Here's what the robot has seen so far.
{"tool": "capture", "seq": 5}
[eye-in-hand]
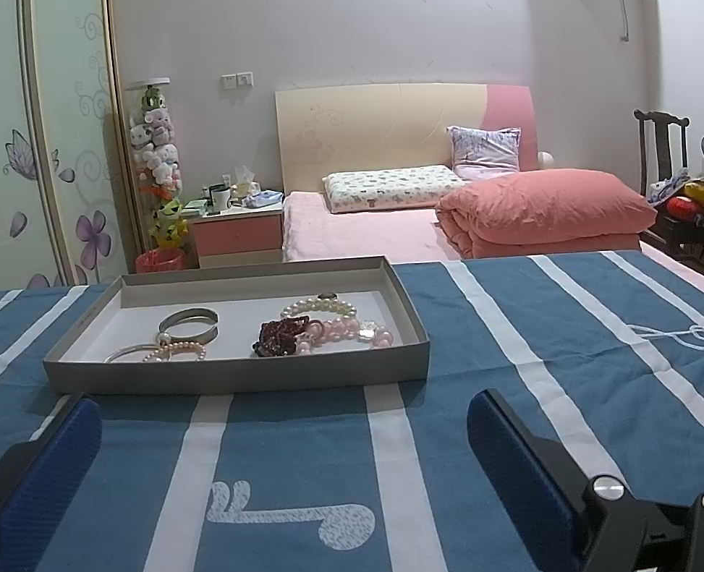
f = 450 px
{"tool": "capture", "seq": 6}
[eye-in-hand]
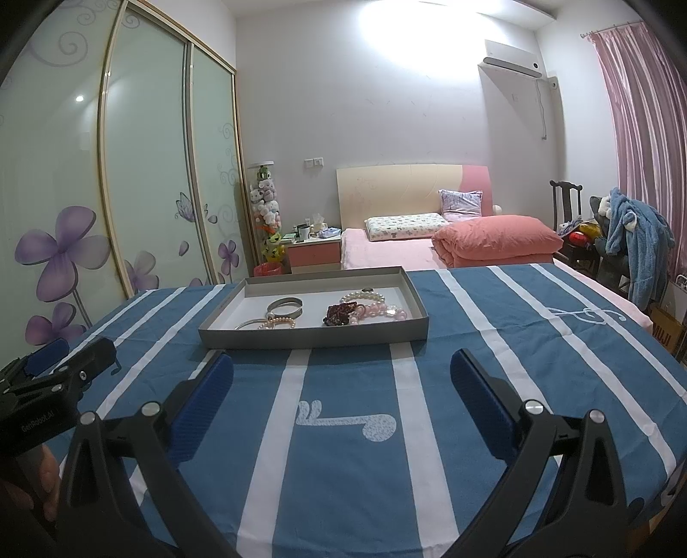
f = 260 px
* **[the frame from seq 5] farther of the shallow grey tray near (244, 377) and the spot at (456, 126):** The spot at (456, 126).
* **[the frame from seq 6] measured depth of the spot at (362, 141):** 7 feet.
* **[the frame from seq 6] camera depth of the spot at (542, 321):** 1 foot.
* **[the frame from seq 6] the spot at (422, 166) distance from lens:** 7 feet.
